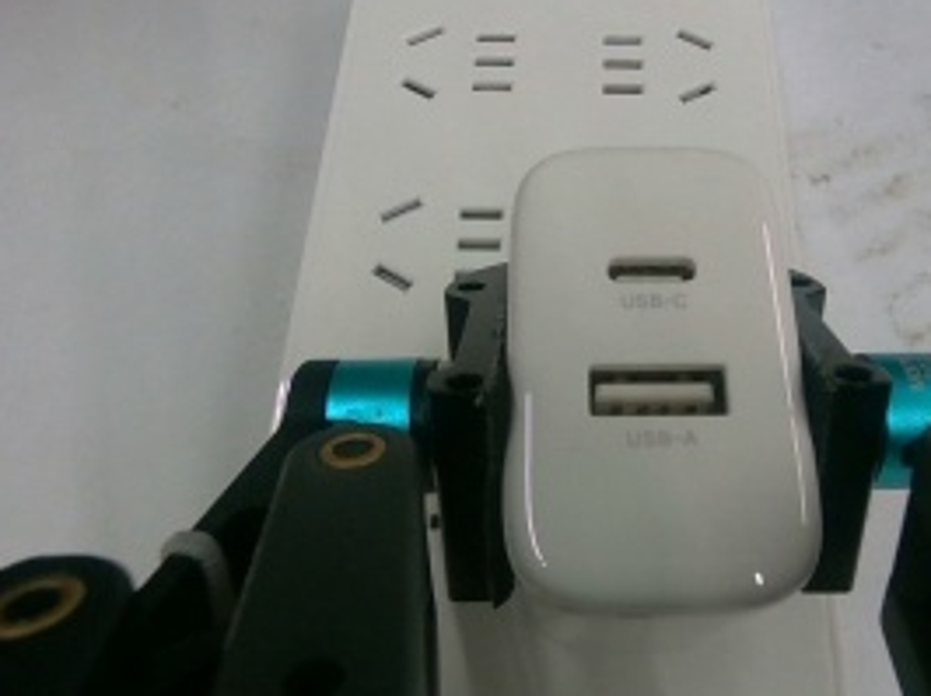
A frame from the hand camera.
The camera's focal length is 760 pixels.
To drag the UGREEN charger toward the middle of the image, which side of it do you hold, right or left? left
Reading the photo as a north-up map, which of the power strip or the UGREEN charger would you reach first when walking in from its southern edge? the UGREEN charger
When pixel columns are numbered from the right, which object has the smaller column index, the power strip or the UGREEN charger? the UGREEN charger
If paint floods the photo upward from the bottom, does the UGREEN charger stay clear of it longer than the power strip? no
Suppose you skip the power strip except when it is farther from the camera than the UGREEN charger. Do you skip the power strip? no
